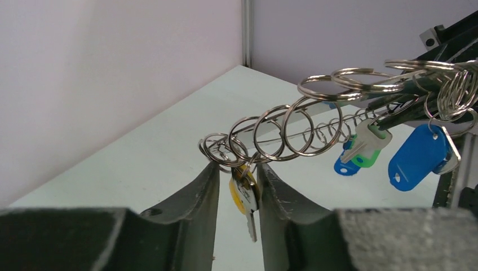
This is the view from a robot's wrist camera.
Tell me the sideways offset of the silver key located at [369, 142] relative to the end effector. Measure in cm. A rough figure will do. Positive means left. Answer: -10
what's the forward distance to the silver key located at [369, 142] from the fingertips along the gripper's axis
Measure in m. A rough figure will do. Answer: 0.03
